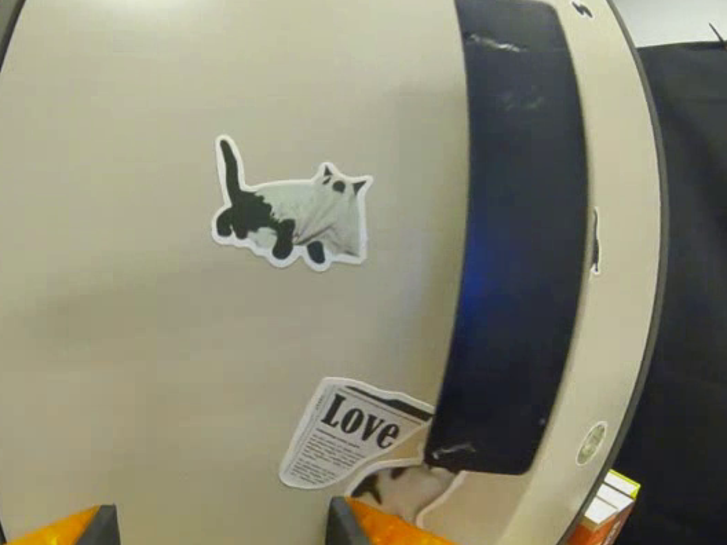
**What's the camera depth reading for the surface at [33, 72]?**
14.3 cm.

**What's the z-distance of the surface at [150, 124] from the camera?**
15.8 cm.

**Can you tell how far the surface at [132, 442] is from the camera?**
16.3 cm.

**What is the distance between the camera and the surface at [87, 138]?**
15.2 cm.

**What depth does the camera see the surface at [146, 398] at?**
16.4 cm.

